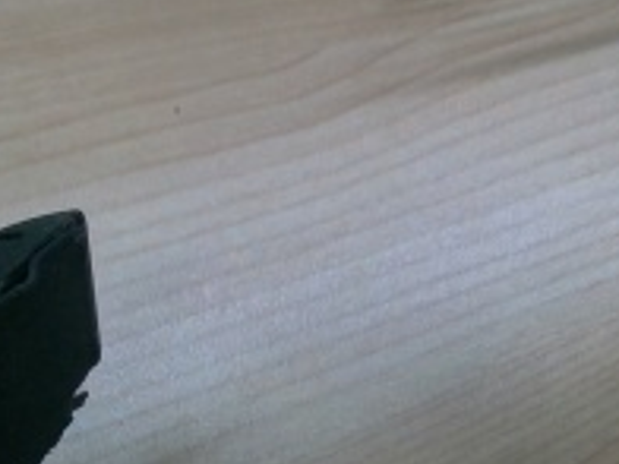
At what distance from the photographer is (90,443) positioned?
119mm

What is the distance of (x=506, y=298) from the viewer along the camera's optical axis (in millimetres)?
136

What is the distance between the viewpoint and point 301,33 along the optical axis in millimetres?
171

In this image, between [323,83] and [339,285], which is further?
[323,83]

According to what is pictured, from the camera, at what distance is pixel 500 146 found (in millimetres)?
156

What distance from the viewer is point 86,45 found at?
165 millimetres

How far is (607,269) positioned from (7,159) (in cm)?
12.9

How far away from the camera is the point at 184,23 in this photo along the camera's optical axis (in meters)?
0.17

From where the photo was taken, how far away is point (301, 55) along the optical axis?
0.548ft

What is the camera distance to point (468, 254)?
0.14 meters

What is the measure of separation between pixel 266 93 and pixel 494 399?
0.08m

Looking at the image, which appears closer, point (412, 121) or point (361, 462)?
point (361, 462)

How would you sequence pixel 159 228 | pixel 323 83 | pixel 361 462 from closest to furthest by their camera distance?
pixel 361 462, pixel 159 228, pixel 323 83

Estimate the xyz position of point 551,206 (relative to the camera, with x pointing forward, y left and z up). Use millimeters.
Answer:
(148, -53, 6)

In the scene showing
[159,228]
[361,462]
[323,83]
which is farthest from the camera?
[323,83]

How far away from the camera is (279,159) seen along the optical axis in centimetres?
15.1

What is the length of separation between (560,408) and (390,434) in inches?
1.26

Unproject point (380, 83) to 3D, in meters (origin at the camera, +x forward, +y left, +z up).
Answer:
(0.164, -0.017, 0.036)

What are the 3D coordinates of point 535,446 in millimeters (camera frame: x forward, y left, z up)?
(122, -40, -38)

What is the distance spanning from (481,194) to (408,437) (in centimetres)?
5.6

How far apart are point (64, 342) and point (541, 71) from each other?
5.26 inches

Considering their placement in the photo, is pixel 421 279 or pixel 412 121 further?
pixel 412 121

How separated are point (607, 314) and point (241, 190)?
0.258ft
